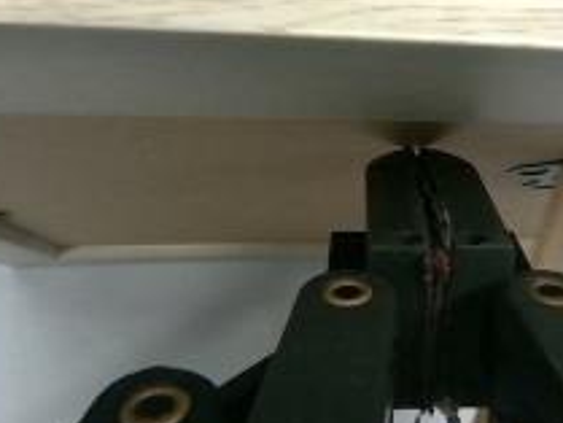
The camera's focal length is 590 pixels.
depth to pixel (456, 176):
0.098 m
pixel (297, 198) depth from viewpoint:
0.178 m
depth at pixel (141, 141):
0.109 m
depth of pixel (464, 367):
0.082 m
pixel (359, 157) distance from lens:
0.131 m
Distance (pixel (141, 141), pixel (445, 305)):
0.062 m
pixel (445, 305) camera range:
0.081 m
d(pixel (297, 198), pixel (464, 367)):
0.102 m
